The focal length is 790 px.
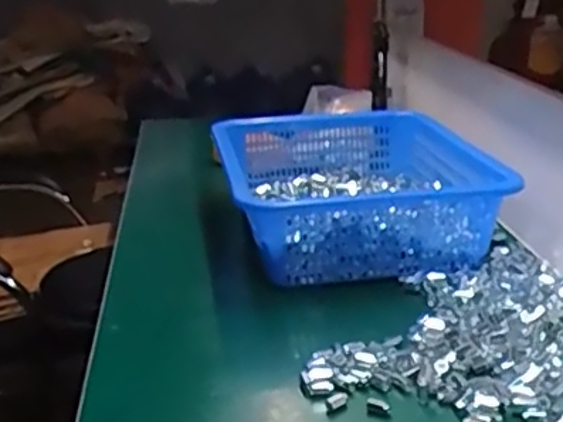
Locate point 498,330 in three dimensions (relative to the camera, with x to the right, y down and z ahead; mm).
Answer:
(225, 124, 817)

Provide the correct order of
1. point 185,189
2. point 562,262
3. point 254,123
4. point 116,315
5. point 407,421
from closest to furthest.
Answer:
point 407,421 → point 116,315 → point 562,262 → point 254,123 → point 185,189

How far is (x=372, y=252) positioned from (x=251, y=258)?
0.181m

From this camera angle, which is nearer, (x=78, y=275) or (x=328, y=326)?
(x=328, y=326)

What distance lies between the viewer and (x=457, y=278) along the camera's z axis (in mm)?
951

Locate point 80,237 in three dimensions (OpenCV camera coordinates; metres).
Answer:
(-0.465, 0.061, 1.834)

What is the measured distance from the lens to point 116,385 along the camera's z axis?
76.9 centimetres

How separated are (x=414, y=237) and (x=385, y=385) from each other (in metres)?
0.258

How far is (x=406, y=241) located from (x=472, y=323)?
16.7cm

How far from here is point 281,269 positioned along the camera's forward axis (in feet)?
3.141

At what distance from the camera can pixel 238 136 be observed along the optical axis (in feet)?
4.197

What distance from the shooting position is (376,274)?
979 mm

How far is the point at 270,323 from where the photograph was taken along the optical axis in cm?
92.1

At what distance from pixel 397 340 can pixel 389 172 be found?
55.1 cm

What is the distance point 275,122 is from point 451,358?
650mm

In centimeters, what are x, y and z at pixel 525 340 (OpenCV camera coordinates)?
(24.6, 13.1, 79.6)

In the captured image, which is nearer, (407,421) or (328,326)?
(407,421)

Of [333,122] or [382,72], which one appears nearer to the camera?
[333,122]

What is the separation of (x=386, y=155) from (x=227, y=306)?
0.500 m

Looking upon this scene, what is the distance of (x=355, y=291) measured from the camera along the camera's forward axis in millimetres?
974

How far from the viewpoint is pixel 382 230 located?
95.5 cm

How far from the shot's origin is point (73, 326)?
133.6 centimetres

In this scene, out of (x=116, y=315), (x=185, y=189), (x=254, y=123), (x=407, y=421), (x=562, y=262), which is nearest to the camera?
(x=407, y=421)
